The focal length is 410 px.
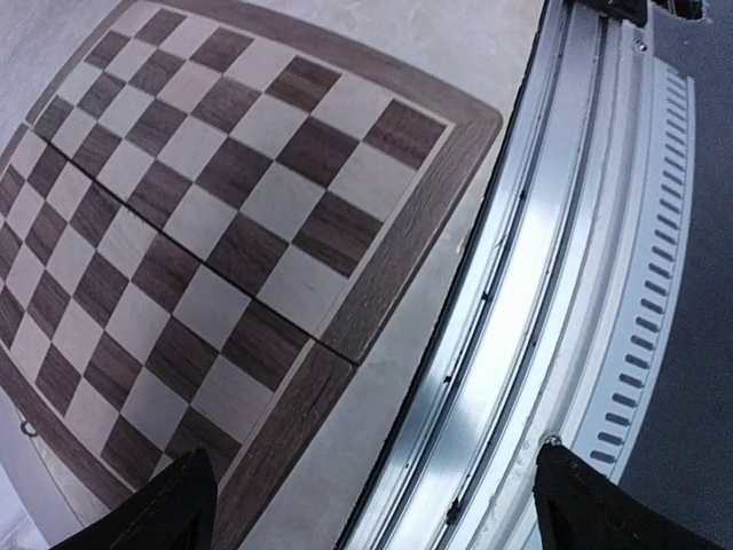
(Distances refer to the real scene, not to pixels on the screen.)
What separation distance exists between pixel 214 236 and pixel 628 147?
0.242 meters

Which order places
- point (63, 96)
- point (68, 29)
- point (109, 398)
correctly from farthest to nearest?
point (68, 29) → point (63, 96) → point (109, 398)

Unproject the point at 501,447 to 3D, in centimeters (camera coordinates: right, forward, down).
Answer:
(6.6, 18.2, 8.5)

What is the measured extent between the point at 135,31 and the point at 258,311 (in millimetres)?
213

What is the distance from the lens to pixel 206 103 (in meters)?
0.194

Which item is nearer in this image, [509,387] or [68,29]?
[509,387]

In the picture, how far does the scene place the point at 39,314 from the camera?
17.6cm

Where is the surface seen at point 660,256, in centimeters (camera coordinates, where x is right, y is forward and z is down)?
(17.0, 19.3, -1.1)

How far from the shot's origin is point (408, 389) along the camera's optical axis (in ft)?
0.625

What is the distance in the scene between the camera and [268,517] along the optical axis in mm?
180

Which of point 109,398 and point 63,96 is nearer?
point 109,398

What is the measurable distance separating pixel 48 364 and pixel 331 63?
0.747ft

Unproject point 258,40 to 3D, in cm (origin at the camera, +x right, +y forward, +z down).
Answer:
(-6.3, 20.0, -13.5)

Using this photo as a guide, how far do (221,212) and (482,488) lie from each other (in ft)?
0.612

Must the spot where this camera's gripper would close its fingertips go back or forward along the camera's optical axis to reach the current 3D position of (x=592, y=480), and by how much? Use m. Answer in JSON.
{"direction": "back", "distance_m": 0.023}

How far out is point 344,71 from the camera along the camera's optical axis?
0.195m

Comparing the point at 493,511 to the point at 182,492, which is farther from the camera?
the point at 493,511

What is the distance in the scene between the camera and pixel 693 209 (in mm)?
197

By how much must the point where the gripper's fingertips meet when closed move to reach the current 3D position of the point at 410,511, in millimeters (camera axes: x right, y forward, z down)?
(20, 84, 67)

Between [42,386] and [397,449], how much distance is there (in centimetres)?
19.9

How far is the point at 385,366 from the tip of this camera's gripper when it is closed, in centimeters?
9.9

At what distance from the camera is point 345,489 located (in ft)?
0.598

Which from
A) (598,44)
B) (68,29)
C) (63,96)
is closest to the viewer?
(63,96)

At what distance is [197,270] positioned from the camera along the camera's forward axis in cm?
17.8

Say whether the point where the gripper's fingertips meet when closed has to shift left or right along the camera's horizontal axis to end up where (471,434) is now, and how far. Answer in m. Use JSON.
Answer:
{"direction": "right", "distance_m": 0.050}

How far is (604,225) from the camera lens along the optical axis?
7.80 inches

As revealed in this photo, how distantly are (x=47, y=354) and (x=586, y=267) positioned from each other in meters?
0.299
